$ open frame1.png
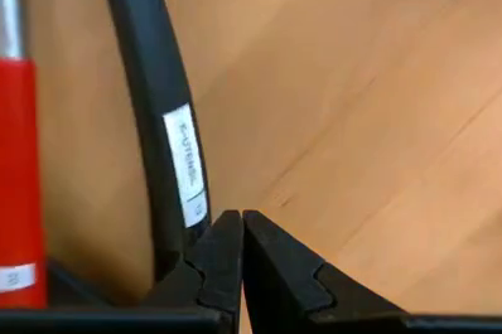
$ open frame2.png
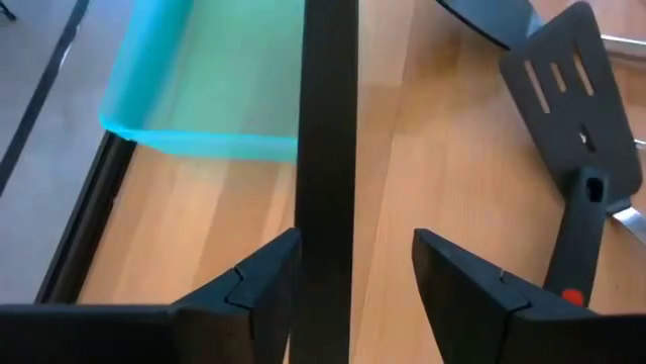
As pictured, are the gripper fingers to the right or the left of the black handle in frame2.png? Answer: left
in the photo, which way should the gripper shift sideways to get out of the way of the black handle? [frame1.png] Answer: right
